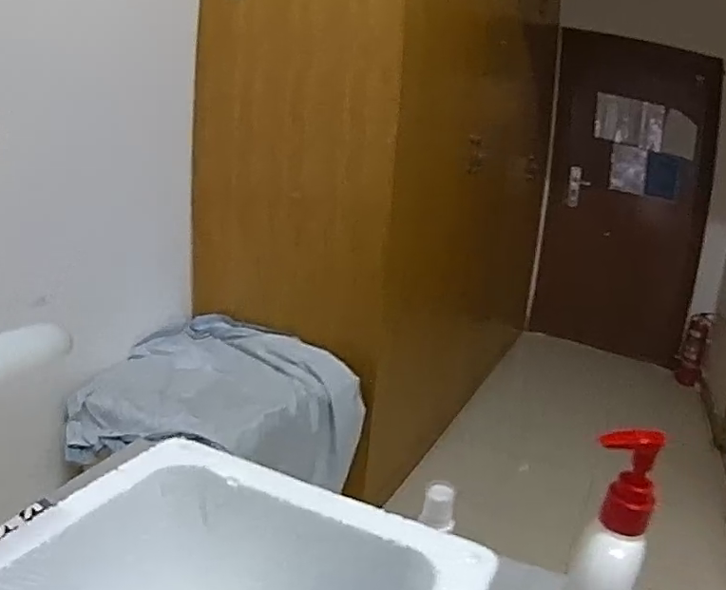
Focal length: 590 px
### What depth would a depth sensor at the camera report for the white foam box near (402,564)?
About 0.22 meters.

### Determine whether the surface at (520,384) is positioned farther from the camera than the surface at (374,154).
Yes.

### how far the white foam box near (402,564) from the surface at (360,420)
About 1.23 meters.

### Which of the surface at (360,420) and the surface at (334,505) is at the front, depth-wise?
The surface at (334,505).

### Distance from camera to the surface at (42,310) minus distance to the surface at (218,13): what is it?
About -0.26 meters.

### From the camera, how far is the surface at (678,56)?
About 3.05 meters.

